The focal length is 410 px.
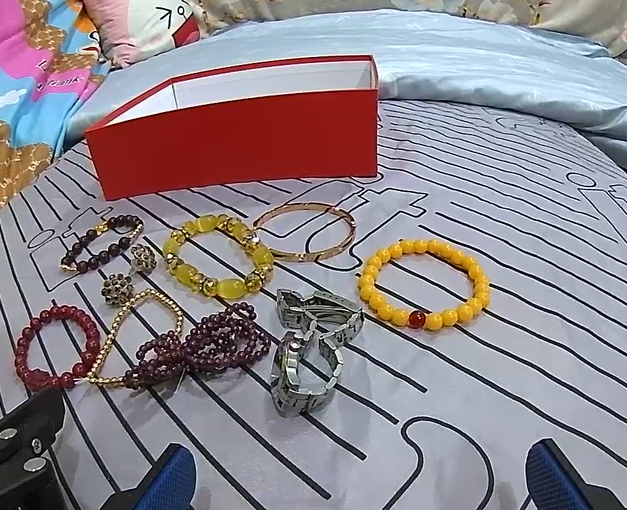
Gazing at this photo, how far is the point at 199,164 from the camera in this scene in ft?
0.98

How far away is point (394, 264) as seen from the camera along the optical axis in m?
0.21

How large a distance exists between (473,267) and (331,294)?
7.5 cm

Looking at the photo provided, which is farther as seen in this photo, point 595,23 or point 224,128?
point 595,23

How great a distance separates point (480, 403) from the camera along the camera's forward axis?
0.454 feet

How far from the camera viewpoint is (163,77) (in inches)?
23.98

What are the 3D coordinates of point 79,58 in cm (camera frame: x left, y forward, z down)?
(50.2, 70.5, -44.4)

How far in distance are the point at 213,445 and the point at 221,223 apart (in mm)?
150

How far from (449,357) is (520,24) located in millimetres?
1270

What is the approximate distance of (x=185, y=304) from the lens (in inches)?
8.07

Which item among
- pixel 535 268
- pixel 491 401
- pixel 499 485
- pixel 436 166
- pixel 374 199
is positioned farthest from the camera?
pixel 436 166

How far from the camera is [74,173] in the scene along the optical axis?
1.328 ft

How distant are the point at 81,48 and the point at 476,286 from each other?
97.6 cm

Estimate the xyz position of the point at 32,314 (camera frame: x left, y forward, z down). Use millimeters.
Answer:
(180, 216, 27)

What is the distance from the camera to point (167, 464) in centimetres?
9.4

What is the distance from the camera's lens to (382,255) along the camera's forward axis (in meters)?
0.21

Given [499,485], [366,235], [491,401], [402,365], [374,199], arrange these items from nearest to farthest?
1. [499,485]
2. [491,401]
3. [402,365]
4. [366,235]
5. [374,199]

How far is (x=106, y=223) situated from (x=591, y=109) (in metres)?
0.54

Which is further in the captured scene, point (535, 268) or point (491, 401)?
point (535, 268)

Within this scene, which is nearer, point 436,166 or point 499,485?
point 499,485

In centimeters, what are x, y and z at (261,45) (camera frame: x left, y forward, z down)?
(11.6, 77.2, -43.9)

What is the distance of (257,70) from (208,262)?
0.930ft

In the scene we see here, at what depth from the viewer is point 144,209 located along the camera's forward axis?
0.977 feet
